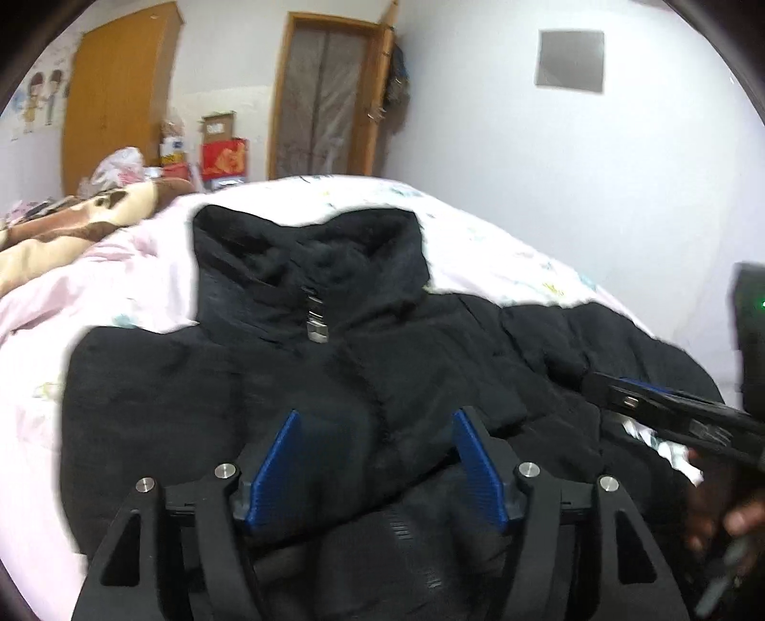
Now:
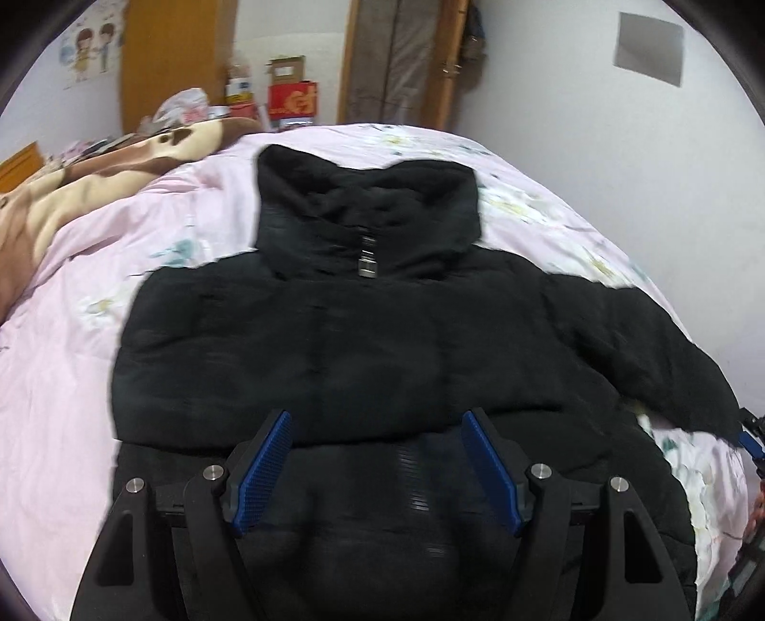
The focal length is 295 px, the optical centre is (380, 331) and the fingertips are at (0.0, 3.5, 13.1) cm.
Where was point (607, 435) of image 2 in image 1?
[598, 452]
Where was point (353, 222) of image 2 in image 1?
[296, 283]
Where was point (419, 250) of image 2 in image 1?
[368, 304]
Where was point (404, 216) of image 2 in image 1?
[348, 270]
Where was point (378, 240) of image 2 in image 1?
[324, 299]
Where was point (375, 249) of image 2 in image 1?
[322, 310]
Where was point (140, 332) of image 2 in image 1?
[84, 405]
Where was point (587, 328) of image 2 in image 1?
[556, 354]
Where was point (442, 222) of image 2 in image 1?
[388, 272]
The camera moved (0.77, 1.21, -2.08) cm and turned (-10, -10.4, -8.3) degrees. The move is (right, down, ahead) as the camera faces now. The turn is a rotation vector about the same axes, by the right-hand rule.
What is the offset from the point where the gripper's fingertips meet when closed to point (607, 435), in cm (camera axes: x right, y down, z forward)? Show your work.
Same point in image 1: (598, 452)
Lens distortion: too large to triangulate
Estimated depth ~ 18.0 cm
Right of the camera ~ 19.0 cm
Down from the camera ~ 8.7 cm
From the fingertips = (right, down, depth) - fingertips = (19.0, 8.7, 18.0) - (0.0, 3.5, 13.1) = (19.0, 5.2, 4.9) cm
Between the fingers? no
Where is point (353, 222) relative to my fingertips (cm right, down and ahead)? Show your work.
Same point in image 1: (296, 283)
Lens distortion: small
Corrected for the turn = (296, 283) rotated by (10, 10.4, 8.3) degrees = (361, 222)
Disparity in x = 361 - 353 = 8 px, too small to triangulate
Estimated depth ~ 32.5 cm
Right of the camera ~ -3.2 cm
Down from the camera ~ -12.7 cm
From the fingertips = (right, down, depth) - fingertips = (-3.2, -12.7, 32.5) - (0.0, 3.5, 13.1) = (-3.2, -16.2, 19.4) cm
Between the fingers? no
